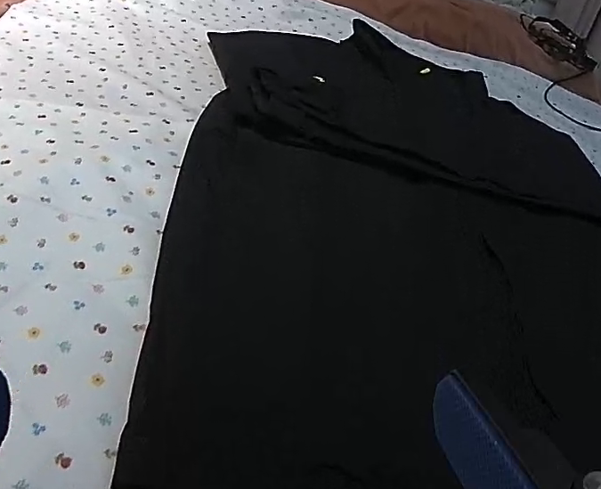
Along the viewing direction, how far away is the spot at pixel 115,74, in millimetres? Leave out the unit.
509
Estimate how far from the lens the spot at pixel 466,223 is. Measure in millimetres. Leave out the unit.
469
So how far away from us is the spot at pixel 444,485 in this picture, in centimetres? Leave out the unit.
25.5
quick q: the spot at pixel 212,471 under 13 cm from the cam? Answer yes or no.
no
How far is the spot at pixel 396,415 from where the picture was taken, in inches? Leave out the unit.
11.1
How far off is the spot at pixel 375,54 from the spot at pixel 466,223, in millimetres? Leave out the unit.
349
